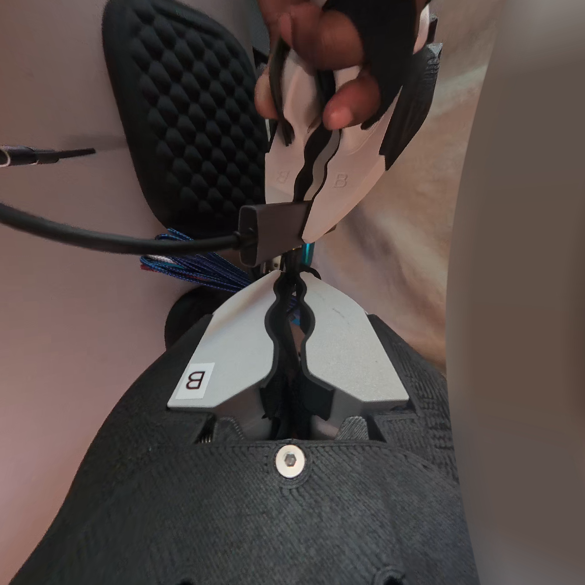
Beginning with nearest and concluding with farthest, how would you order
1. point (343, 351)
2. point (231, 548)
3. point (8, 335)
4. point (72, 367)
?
point (231, 548) < point (343, 351) < point (8, 335) < point (72, 367)

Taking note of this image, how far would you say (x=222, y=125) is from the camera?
0.220m

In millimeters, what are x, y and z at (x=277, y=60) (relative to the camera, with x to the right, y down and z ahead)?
(-7, -104, 109)

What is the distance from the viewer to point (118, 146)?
0.187 meters

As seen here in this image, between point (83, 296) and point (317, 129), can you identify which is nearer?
point (317, 129)

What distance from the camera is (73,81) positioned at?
0.169m

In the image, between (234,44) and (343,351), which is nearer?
(343,351)

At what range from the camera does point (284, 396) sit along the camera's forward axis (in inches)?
6.98

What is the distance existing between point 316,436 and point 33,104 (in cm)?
32.3

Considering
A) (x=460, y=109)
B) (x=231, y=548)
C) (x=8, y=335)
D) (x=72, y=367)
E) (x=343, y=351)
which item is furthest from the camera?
(x=460, y=109)

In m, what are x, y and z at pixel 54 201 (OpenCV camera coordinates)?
(-0.161, -0.061, 0.166)

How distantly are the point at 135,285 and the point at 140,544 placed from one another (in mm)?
196

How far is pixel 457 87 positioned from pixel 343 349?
264 millimetres

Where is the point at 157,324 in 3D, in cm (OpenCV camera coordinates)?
(-11.6, 2.8, 21.2)

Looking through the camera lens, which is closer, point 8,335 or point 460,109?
point 8,335

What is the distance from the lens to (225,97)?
220 millimetres

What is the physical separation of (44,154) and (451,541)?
0.851ft

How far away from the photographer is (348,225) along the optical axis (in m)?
0.278

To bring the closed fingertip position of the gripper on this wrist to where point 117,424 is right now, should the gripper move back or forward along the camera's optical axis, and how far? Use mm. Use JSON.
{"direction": "back", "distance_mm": 84}

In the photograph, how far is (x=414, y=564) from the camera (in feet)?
0.123

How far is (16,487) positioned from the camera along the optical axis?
0.162 m

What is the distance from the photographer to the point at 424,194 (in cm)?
22.7

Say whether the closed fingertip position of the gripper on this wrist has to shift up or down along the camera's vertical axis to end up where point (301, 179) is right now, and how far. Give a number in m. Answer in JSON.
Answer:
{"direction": "up", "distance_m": 0.052}

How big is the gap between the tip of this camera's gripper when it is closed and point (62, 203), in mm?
168

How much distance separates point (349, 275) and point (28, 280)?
27.0 cm

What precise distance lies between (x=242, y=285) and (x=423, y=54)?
0.165m

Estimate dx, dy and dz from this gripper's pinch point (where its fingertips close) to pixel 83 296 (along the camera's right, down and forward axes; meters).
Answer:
(-0.151, 0.012, 0.035)
